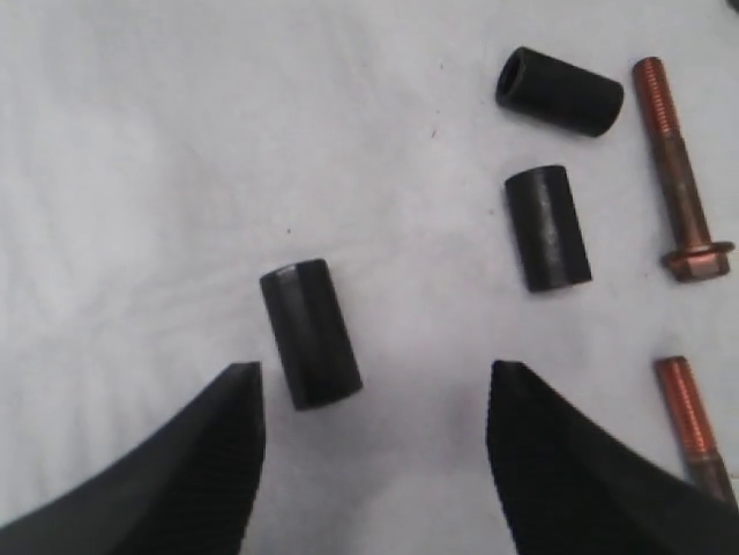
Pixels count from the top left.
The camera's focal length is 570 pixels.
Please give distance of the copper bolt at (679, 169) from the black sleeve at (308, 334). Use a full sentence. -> Going straight from the copper bolt at (679, 169) to the black sleeve at (308, 334) covers 4.8 inches.
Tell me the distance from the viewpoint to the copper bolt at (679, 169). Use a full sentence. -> Measured from the camera, the copper bolt at (679, 169) is 6.7 inches away.
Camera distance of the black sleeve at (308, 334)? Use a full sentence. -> The camera sees the black sleeve at (308, 334) at a depth of 5.2 inches.
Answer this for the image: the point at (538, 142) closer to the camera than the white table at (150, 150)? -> No
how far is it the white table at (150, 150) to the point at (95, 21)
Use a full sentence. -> The white table at (150, 150) and the point at (95, 21) are 1.4 inches apart.
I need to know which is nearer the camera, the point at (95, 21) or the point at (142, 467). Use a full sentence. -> Out of the point at (95, 21) and the point at (142, 467), closest to the camera is the point at (142, 467).
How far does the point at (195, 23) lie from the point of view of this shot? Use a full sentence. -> From the viewpoint of this photo, the point at (195, 23) is 5.9 inches away.
